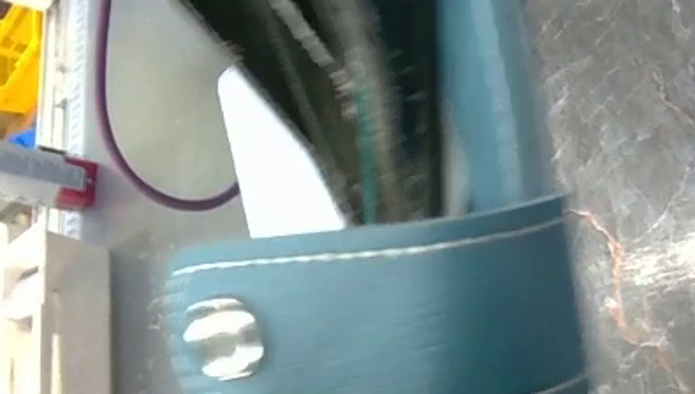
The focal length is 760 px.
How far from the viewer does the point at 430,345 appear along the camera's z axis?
7.5 centimetres

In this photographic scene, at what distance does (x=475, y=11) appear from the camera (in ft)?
0.283

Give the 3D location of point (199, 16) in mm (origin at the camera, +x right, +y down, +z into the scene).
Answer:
(-21, -27, 121)

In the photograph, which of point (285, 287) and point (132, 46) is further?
point (132, 46)

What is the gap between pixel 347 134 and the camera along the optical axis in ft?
0.351

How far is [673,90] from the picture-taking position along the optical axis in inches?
12.63

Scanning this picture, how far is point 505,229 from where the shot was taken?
0.075m

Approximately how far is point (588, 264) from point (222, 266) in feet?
0.915

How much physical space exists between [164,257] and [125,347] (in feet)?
0.291

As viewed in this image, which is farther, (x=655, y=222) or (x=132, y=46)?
(x=132, y=46)

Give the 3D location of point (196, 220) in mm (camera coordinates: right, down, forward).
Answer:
(-112, 20, 599)

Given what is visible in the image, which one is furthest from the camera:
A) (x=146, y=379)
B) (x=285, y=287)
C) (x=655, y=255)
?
(x=146, y=379)

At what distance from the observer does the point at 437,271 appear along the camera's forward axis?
2.95 inches

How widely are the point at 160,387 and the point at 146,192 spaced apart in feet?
0.505

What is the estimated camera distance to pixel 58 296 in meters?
0.648

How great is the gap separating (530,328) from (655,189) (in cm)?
26.9

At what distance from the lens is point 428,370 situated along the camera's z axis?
0.075 meters

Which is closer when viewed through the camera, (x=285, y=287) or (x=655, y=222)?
(x=285, y=287)

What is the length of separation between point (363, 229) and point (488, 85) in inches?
0.88

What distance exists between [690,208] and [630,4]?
105 mm

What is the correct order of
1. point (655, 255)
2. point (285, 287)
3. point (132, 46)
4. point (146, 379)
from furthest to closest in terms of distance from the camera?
point (132, 46)
point (146, 379)
point (655, 255)
point (285, 287)

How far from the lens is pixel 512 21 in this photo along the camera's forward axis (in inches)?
3.38

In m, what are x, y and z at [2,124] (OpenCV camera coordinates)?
(-1.193, -0.246, 2.900)
